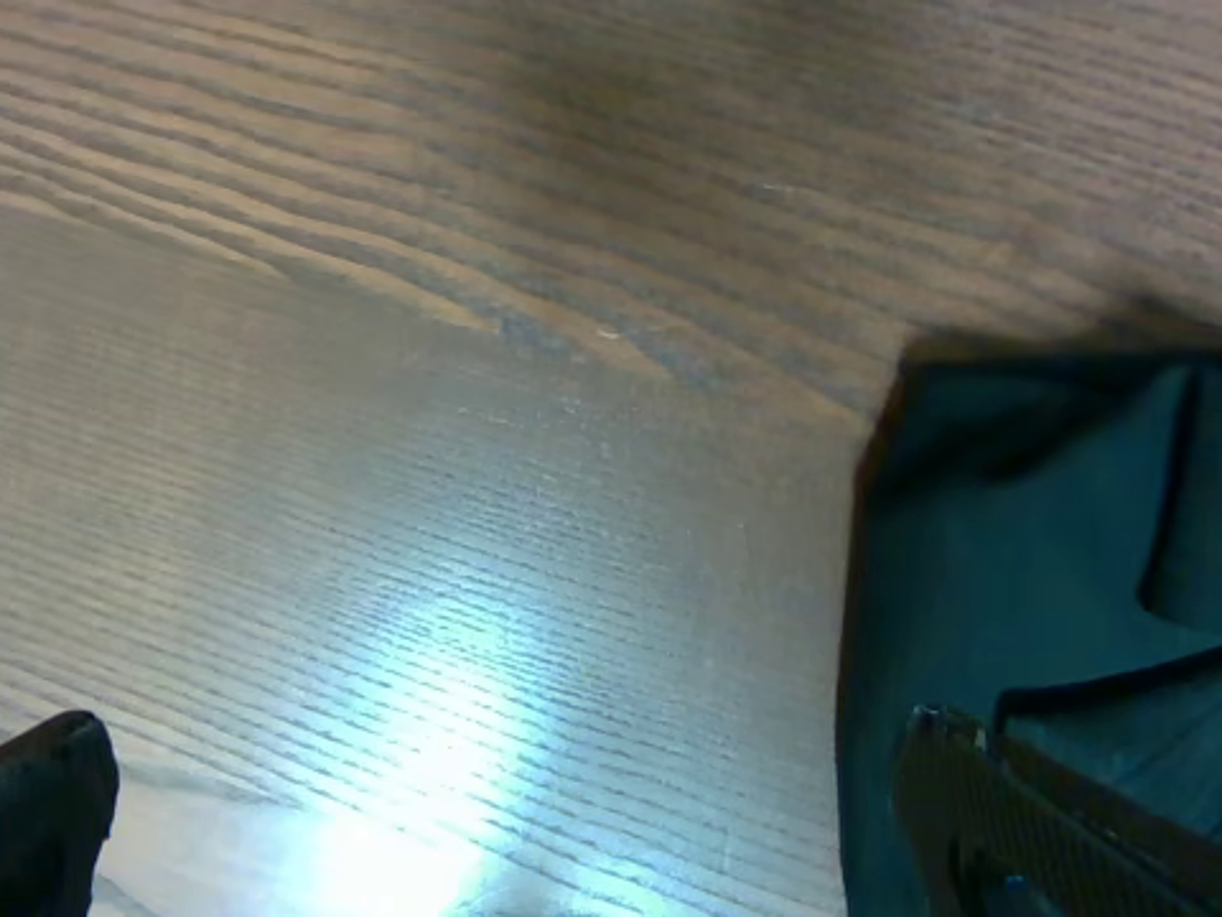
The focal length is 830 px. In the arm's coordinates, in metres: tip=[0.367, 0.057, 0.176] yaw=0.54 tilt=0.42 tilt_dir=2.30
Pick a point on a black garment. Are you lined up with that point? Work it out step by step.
Black garment: pixel (1085, 571)
Going straight down, the gripper lands at: (548, 532)
Offset right in the picture ≈ 0.167 m
Offset up in the picture ≈ -0.007 m
Picture right, in the arm's axes = (cos(yaw), sin(yaw)) = (cos(0.54), sin(0.54)) = (0.858, 0.514)
Picture up, in the arm's axes = (-sin(yaw), cos(yaw)) = (-0.514, 0.858)
Move = offset right * picture right + offset up * picture up = 0.167 * (0.858, 0.514) + (-0.007) * (-0.514, 0.858) = (0.147, 0.080) m
New position = tip + move = (0.367, 0.057) + (0.147, 0.080) = (0.514, 0.137) m
Distance to move = sqrt(0.147^2 + 0.080^2) = 0.167 m
Lined up (within 0.02 m)? 0.167 >= 0.02, so no
